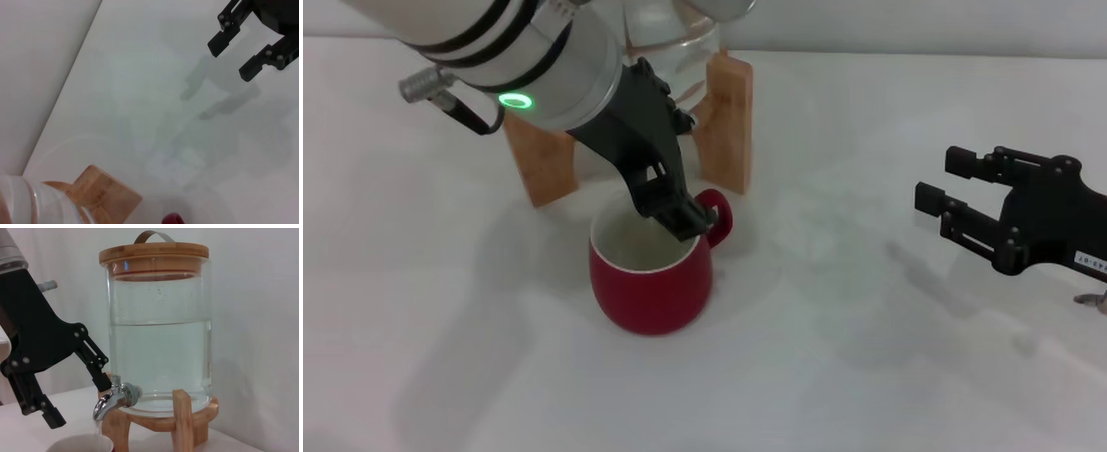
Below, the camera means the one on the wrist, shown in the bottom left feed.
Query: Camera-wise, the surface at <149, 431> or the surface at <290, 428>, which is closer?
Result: The surface at <290, 428>
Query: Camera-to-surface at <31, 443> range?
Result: 56.4 cm
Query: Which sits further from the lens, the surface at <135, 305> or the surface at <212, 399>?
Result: The surface at <212, 399>
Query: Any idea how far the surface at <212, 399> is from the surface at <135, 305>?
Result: 18.9 cm
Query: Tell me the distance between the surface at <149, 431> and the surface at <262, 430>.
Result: 22.3 cm
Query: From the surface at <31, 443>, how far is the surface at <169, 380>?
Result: 35.5 cm
